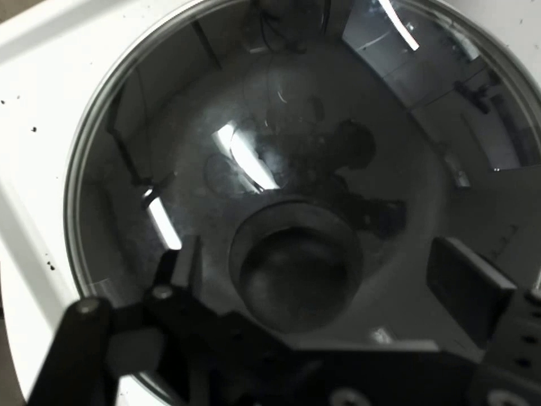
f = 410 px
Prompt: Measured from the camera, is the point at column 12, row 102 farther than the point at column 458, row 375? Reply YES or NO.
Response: YES

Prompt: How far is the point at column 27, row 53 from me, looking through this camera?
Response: 29.4 cm

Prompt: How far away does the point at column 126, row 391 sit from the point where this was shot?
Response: 38.7 cm

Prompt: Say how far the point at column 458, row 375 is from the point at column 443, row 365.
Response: 0.4 cm

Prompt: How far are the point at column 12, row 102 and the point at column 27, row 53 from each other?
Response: 4.0 cm

